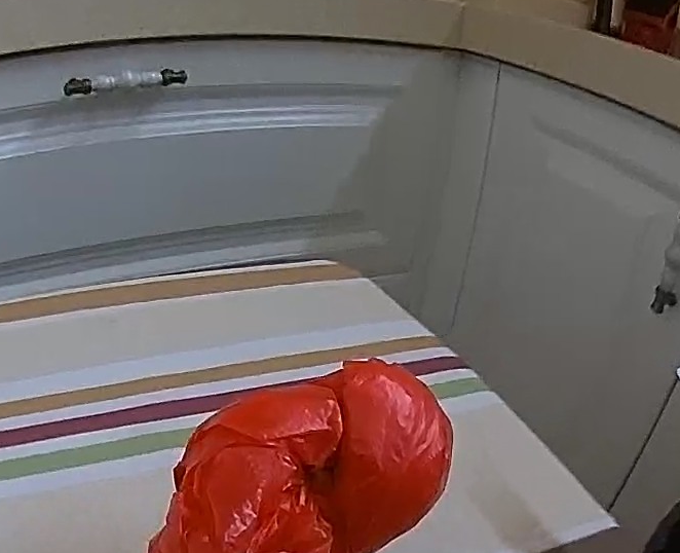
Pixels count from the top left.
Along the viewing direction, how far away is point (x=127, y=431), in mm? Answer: 245 mm
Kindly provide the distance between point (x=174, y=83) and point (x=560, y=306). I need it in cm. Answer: 47.6 cm
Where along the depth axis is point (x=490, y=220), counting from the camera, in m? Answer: 0.779 m
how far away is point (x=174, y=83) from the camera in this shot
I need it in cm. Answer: 60.7 cm
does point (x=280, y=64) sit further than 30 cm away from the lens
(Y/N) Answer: Y
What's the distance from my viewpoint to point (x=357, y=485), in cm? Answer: 12.7 cm
